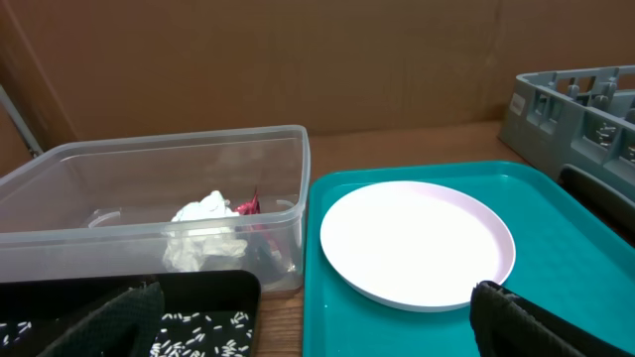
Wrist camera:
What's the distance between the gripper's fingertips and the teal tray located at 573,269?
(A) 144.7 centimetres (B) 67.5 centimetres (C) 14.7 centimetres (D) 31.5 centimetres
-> D
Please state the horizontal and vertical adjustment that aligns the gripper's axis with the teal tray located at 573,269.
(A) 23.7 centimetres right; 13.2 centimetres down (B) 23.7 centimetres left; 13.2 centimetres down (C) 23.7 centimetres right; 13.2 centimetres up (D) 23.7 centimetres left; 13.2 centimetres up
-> A
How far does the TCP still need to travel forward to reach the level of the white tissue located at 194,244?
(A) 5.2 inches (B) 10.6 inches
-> A
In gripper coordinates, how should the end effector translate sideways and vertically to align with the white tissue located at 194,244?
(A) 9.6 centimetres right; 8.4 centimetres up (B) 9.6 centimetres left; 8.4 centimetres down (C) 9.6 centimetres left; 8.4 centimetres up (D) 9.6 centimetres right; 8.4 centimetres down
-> B
